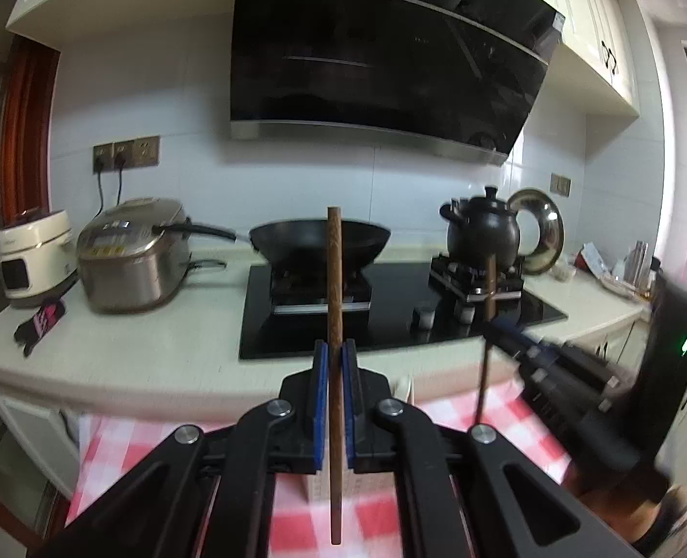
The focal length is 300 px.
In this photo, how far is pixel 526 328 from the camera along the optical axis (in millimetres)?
582

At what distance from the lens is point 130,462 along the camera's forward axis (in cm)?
29.7

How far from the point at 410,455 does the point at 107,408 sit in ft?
1.774

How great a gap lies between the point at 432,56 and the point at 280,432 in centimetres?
83.5

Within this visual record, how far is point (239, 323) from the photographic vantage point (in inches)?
21.57

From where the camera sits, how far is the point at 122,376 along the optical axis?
35.4 centimetres

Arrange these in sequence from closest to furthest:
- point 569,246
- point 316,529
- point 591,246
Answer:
point 316,529 < point 591,246 < point 569,246

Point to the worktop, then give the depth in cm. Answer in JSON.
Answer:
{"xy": [157, 340], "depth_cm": 45.9}

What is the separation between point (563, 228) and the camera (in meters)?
0.769

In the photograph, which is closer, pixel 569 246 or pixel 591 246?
pixel 591 246

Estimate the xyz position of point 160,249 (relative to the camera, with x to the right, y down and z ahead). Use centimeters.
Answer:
(-37.6, -5.9, 53.2)

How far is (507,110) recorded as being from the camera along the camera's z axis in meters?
0.721

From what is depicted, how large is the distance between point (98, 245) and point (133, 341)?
0.691ft

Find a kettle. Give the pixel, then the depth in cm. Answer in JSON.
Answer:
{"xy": [482, 231], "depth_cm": 67.7}

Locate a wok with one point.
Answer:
(319,244)

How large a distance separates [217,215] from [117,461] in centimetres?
72.4

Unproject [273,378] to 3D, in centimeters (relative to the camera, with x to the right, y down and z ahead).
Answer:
(-10.2, 14.6, 41.3)

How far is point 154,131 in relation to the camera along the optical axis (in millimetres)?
689

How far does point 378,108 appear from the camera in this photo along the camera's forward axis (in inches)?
27.46

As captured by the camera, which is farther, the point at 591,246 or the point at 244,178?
the point at 591,246
